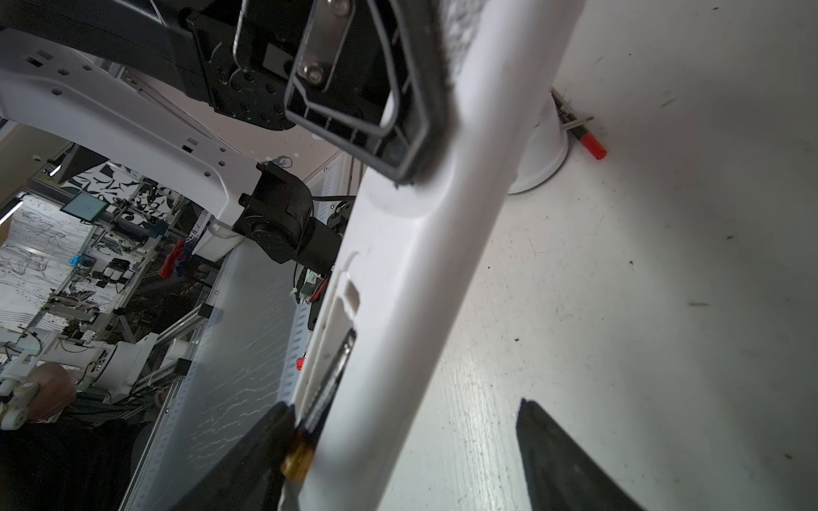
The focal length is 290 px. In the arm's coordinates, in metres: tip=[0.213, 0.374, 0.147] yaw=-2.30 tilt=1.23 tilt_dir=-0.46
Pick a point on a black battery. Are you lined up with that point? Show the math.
Black battery: at (332, 376)
Where the gripper would land, going straight down: (404, 415)
Error right in the picture ≈ -0.002 m
Error up in the picture ≈ 0.005 m
Picture right, in the arm's axes = (cos(yaw), sin(yaw)) = (cos(-2.30), sin(-2.30)) = (-0.666, -0.746)
Picture up, in the arm's axes = (-sin(yaw), cos(yaw)) = (0.746, -0.666)
Move = error right × picture right + error up × picture up = -0.002 × (-0.666, -0.746) + 0.005 × (0.746, -0.666) = (0.005, -0.002) m
New position = tip + move = (0.213, 0.374) + (0.005, -0.002) = (0.218, 0.372) m
Distance to move = √(0.005² + (-0.002)²) = 0.005 m
Lined up (within 0.02 m)? 0.005 < 0.02, so yes
